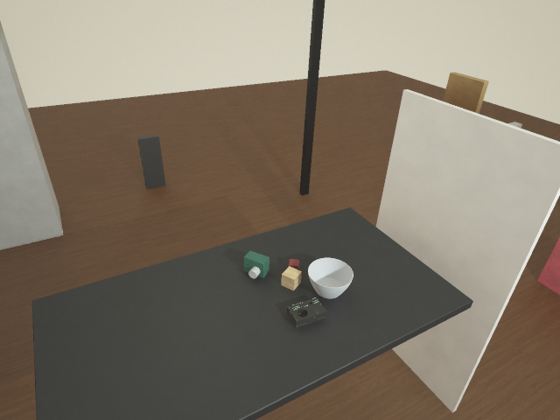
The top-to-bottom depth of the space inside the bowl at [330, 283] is 5.6 cm.
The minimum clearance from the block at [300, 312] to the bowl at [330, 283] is 1.9 cm.
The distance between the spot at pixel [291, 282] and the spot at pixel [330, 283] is 11.5 cm.
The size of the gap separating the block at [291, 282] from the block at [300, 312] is 6.9 cm.
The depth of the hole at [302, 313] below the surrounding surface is 1.3 cm.
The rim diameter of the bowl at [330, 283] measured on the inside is 12.2 cm.
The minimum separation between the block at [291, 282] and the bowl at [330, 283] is 2.3 cm.
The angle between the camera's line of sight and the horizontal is 32°.
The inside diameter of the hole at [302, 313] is 2.7 cm.
